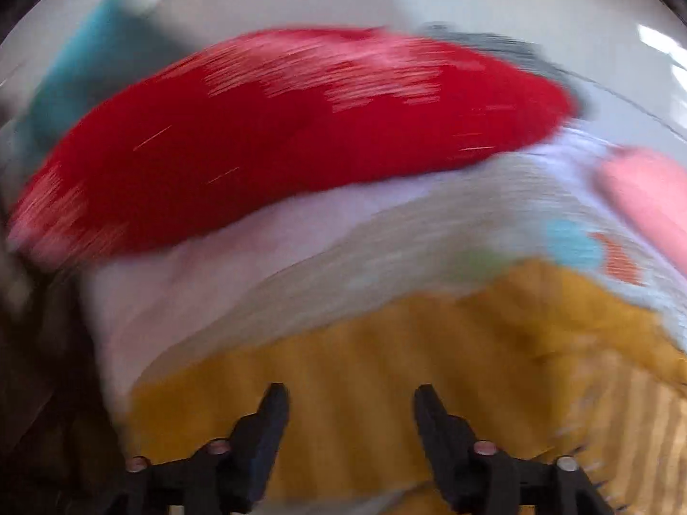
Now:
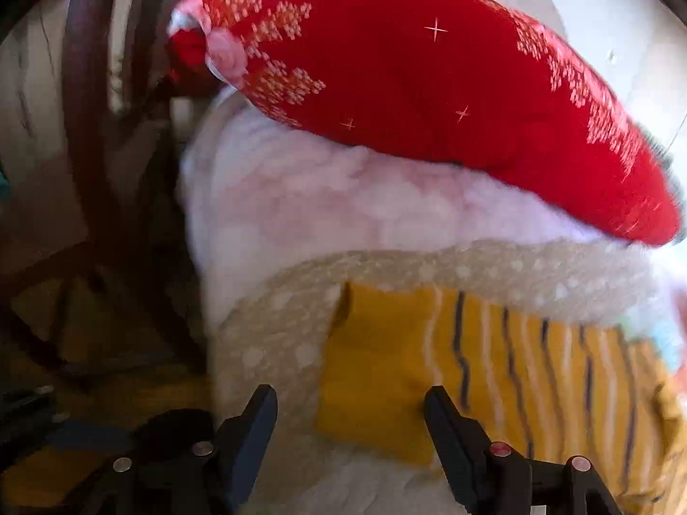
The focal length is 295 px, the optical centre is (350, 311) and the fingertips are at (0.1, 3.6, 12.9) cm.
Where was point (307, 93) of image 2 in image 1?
[124, 233]
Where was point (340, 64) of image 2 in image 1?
[127, 203]
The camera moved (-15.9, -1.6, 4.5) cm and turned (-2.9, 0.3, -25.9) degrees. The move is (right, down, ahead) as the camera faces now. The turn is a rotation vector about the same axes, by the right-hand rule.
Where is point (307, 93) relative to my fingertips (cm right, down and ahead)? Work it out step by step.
In image 1: (124, 233)
Lens distortion: too large to triangulate
Depth by eye ≈ 21.3 cm
Right of the camera ≈ -3.9 cm
Down from the camera ≈ -19.9 cm
Offset = (right, down, depth) - fingertips = (-3.9, -19.9, 21.3) - (0.1, 3.6, 12.9) = (-4.0, -23.5, 8.4) cm
Between the fingers? no
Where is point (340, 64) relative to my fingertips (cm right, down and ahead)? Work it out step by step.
In image 1: (127, 203)
Lens distortion: too large to triangulate
Depth by eye ≈ 18.7 cm
Right of the camera ≈ -0.9 cm
Down from the camera ≈ -21.2 cm
Offset = (right, down, depth) - fingertips = (-0.9, -21.2, 18.7) - (0.1, 3.6, 12.9) = (-1.0, -24.8, 5.8) cm
Between the fingers? no
